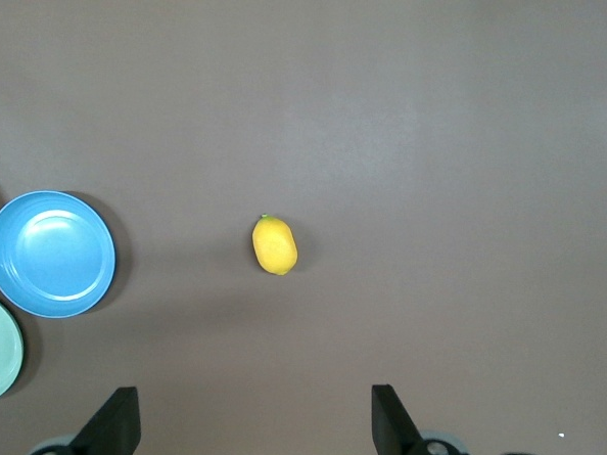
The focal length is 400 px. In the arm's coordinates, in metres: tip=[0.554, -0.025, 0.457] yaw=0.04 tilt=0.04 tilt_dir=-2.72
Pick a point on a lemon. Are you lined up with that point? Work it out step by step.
Lemon: pixel (274, 244)
Going straight down, the gripper lands at: (281, 252)
Error right in the image ~ -0.010 m
Error up in the image ~ 0.011 m
Image right, in the arm's axes = (cos(yaw), sin(yaw)) = (cos(0.04), sin(0.04)) = (0.999, 0.040)
Image up, in the arm's axes = (-sin(yaw), cos(yaw)) = (-0.040, 0.999)
Move = error right * image right + error up * image up = -0.010 * (0.999, 0.040) + 0.011 * (-0.040, 0.999) = (-0.010, 0.011) m
New position = tip + move = (0.554, -0.025) + (-0.010, 0.011) = (0.544, -0.014) m
Length of the move = sqrt((-0.010)**2 + 0.011**2) = 0.015 m
Lined up (within 0.02 m)? 0.015 < 0.02, so yes
